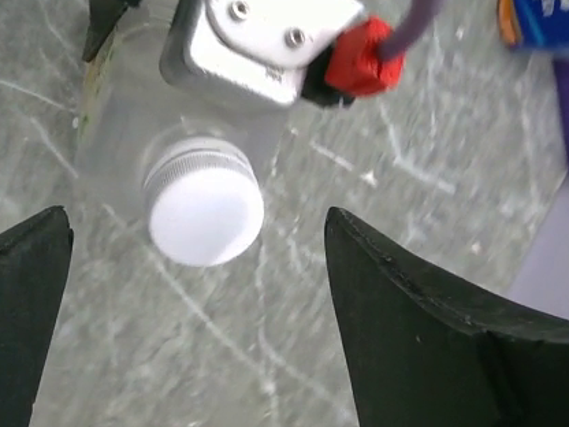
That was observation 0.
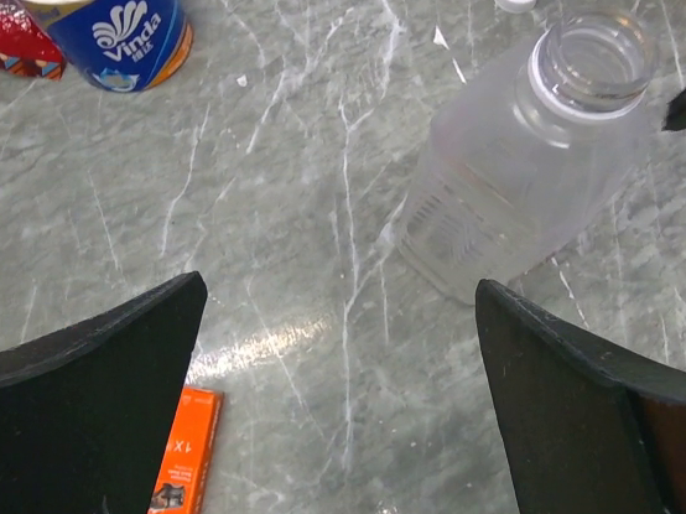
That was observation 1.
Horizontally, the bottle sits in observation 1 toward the right.
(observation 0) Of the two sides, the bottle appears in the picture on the left.
